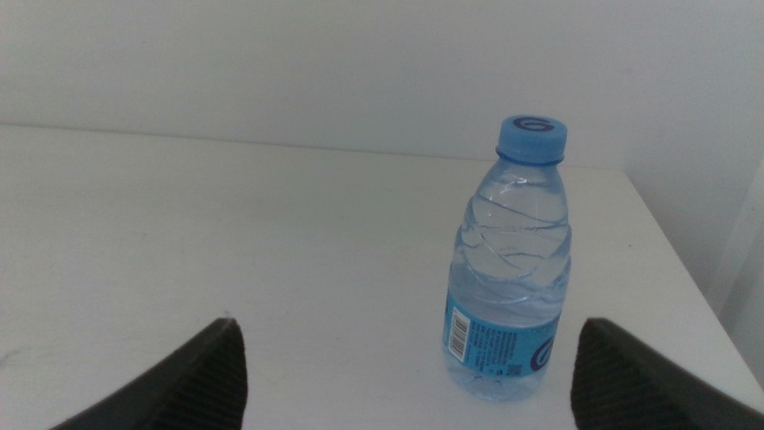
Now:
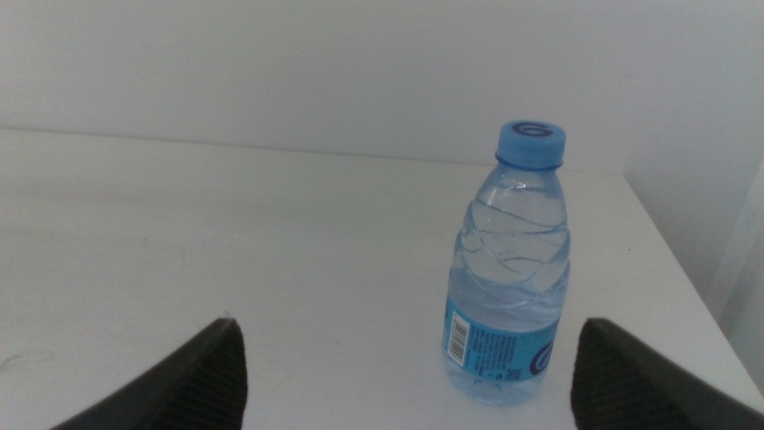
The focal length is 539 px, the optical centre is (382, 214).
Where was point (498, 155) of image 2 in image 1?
[499, 150]
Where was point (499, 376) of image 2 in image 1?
[500, 372]
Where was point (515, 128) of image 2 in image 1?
[516, 123]
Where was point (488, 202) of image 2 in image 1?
[489, 197]
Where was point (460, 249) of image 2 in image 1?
[460, 244]
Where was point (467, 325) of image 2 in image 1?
[467, 321]
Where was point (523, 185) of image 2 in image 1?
[524, 180]
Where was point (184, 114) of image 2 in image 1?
[183, 109]
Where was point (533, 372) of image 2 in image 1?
[533, 367]
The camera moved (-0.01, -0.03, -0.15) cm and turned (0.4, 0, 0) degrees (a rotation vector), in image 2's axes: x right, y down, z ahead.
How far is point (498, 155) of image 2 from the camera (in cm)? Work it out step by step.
Match in image 1: (499, 150)
Lens distortion: small
Without the rotation = (499, 150) rotated by (-0.4, 0, 0) degrees = (499, 154)
Disparity in x = 499 - 498 = 1 px, too small to triangulate
Estimated depth ~ 26.1 cm
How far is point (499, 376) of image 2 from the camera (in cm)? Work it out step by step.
Match in image 1: (500, 372)
Lens distortion: small
Without the rotation = (500, 372) rotated by (-0.4, 0, 0) degrees = (500, 376)
Disparity in x = 500 - 499 = 1 px, too small to triangulate
Estimated depth ~ 29.4 cm
